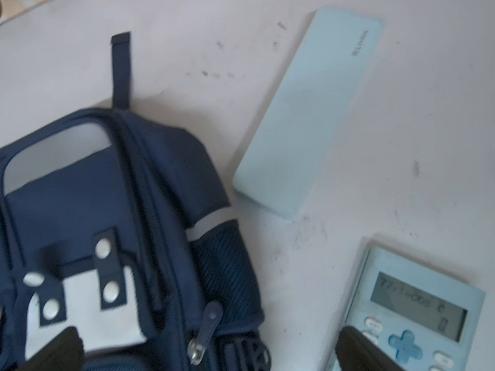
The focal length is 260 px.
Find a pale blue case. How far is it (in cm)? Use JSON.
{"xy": [308, 116], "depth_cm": 24.7}
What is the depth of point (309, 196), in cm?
23.7
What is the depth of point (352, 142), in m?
0.239
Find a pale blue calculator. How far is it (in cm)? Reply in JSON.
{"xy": [411, 316], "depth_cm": 19.1}
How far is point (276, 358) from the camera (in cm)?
21.5
